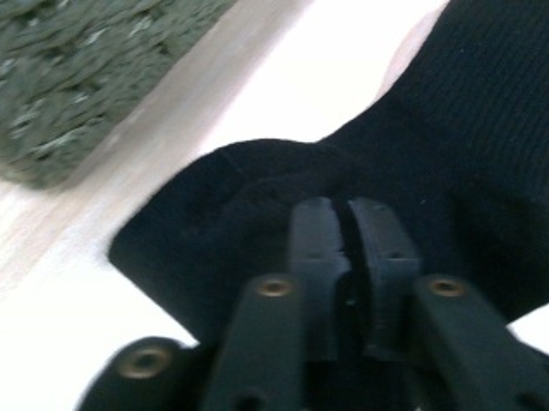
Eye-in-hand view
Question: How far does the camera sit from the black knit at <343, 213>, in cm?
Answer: I'd say 9.7cm.

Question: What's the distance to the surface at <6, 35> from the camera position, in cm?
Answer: Approximately 7.9cm.

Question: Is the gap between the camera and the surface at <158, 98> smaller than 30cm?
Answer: yes

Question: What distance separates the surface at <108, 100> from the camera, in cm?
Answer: Close to 11.2cm.

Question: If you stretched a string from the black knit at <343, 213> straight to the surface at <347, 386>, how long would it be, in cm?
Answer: Around 4.1cm.

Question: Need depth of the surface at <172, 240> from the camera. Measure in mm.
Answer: The depth is 93mm.

